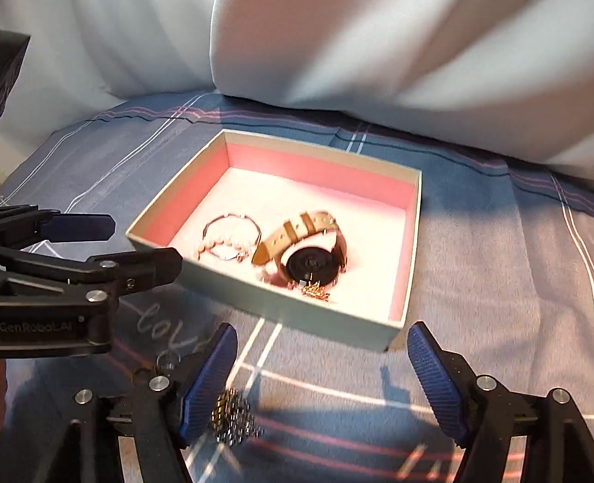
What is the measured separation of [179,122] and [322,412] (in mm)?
444

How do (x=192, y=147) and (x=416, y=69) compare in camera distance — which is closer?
(x=416, y=69)

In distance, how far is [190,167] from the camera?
237mm

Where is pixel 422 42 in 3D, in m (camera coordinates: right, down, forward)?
(0.102, -0.171, 0.181)

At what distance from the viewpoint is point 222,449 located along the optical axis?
135 millimetres

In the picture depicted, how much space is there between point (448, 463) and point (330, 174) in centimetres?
25.6

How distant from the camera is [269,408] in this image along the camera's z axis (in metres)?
0.155

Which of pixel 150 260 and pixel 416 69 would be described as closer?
pixel 150 260

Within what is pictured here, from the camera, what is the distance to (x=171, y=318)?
0.192 metres

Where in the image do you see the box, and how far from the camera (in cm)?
(322, 155), 25.3 cm

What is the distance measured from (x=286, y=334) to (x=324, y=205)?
0.129 metres

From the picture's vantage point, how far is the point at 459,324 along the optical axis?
0.177 m

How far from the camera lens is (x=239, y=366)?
0.572 feet

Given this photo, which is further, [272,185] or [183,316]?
[272,185]

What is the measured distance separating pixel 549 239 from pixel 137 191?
0.472 metres

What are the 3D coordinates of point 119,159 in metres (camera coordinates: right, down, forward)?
(-0.268, -0.123, 0.353)

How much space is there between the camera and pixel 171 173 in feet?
1.020

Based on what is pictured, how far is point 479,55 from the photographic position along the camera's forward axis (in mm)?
176
